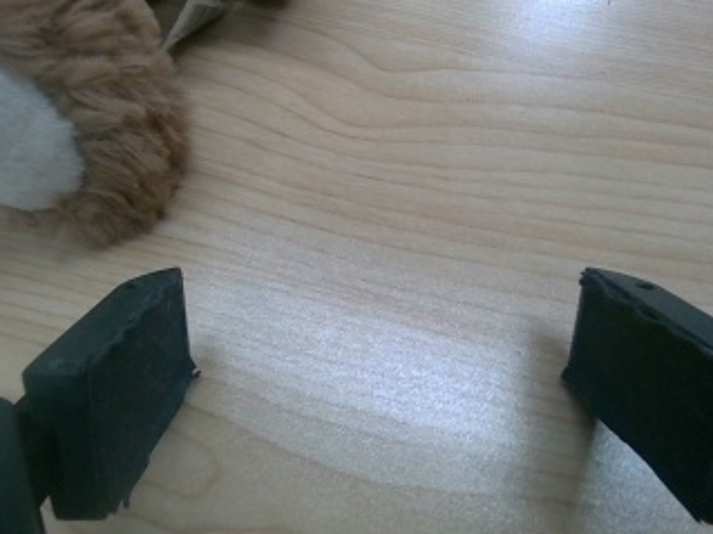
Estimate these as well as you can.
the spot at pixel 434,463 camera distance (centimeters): 10.8
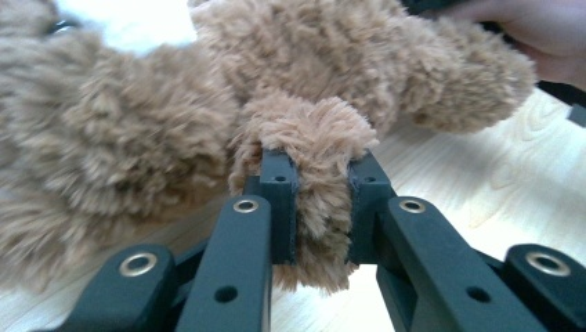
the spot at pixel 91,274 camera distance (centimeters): 15.4
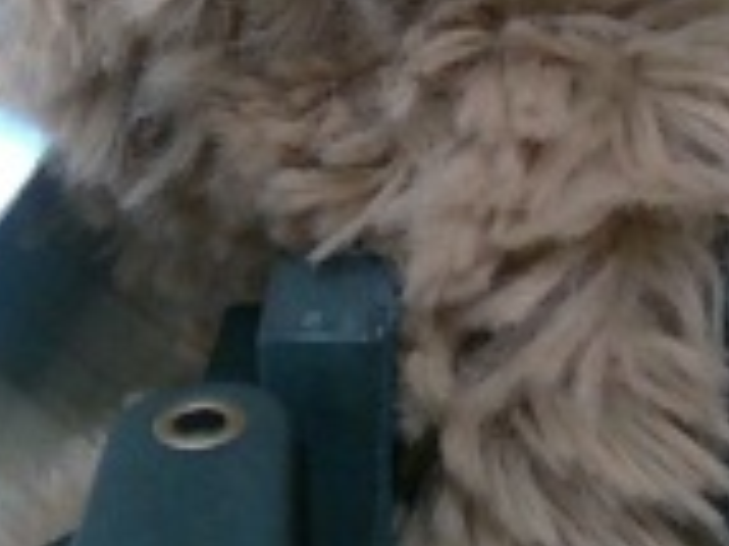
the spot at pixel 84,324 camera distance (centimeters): 13.4
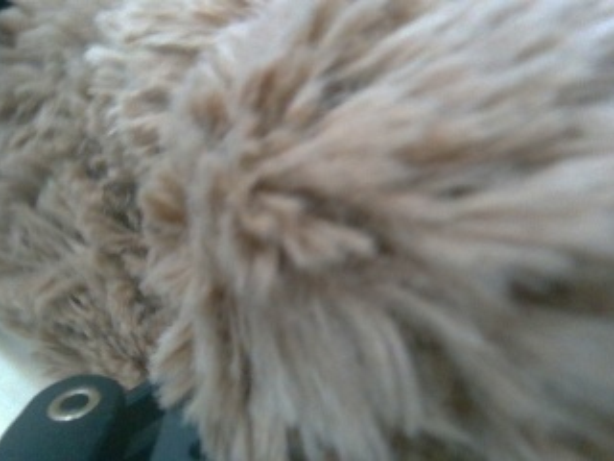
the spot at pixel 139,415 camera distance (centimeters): 7.2
